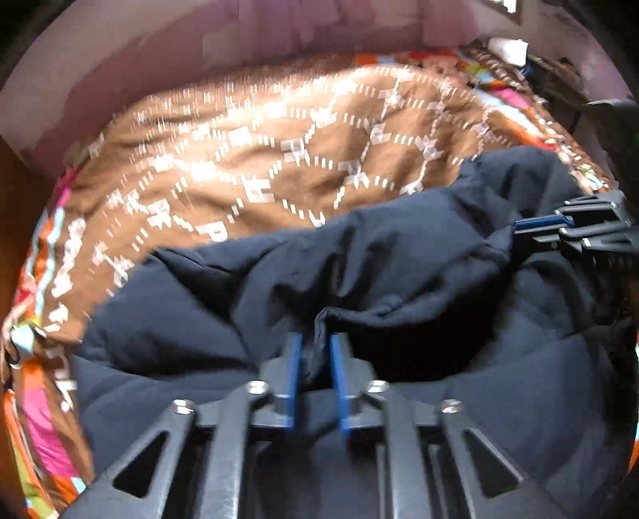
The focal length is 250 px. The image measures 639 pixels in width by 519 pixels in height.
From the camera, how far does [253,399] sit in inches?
2.81

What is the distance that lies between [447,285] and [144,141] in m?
0.542

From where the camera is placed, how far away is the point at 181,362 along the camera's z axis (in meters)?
0.120

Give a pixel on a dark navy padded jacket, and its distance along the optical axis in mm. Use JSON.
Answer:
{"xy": [399, 256], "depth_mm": 128}

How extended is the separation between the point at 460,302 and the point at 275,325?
0.328 feet

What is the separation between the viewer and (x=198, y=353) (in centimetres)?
12.0

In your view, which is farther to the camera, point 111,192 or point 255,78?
point 255,78

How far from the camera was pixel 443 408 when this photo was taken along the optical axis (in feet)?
0.213

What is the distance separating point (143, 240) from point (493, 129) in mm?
451

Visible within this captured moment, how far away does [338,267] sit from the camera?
13.4cm

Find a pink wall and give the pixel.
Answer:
[200,48]

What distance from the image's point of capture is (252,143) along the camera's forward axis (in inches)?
9.81

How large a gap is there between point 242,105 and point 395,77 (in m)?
0.294

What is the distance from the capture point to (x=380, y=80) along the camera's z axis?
10.59 inches

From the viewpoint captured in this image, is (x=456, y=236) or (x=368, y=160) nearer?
(x=456, y=236)

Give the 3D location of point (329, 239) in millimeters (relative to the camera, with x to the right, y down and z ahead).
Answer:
(8, -21, 139)

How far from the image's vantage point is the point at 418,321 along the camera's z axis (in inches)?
4.42

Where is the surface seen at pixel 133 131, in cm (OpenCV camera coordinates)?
(-39.3, -31.5, 34.9)
